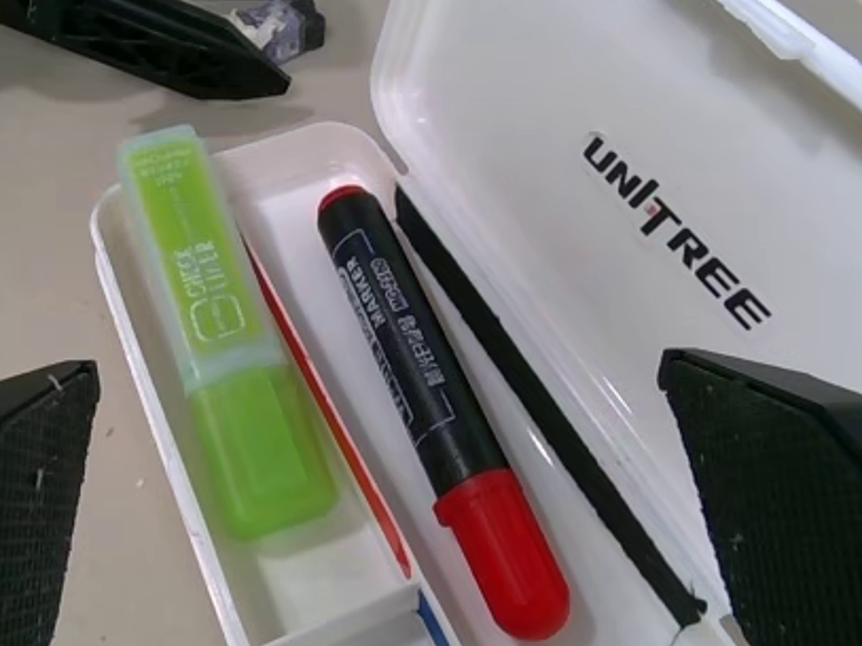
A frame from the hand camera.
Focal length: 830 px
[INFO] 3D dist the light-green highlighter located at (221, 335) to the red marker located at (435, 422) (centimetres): 5.5
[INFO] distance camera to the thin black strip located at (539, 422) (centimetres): 20.3
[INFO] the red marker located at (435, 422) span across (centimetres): 1.8
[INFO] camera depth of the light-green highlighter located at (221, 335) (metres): 0.203
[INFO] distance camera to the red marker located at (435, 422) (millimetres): 192
